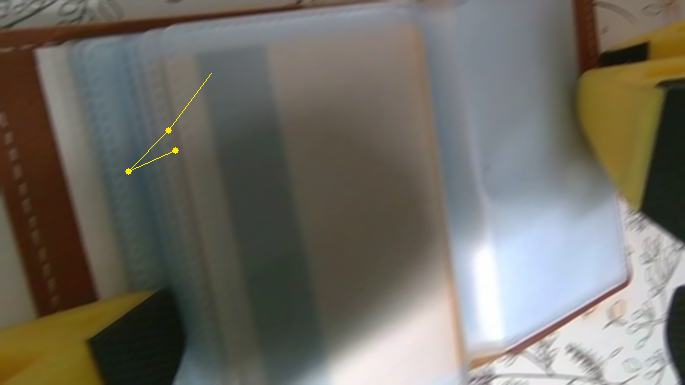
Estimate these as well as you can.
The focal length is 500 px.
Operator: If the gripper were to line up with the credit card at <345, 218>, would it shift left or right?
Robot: left
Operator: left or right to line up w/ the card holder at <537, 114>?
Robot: right
